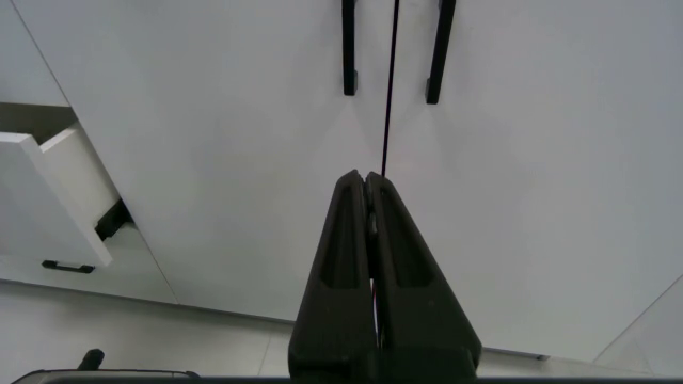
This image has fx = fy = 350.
How far from the camera would you say the point at (429, 181) is, in meters? 0.407 m
how far is the double cabinet doors located at (512, 181) from the point at (429, 181) in real life
Give it in meters. 0.090 m
What's the depth to the double cabinet doors located at (512, 181), in meters? 0.390 m
What's the range from the camera to the point at (37, 362), in meters? 0.716 m
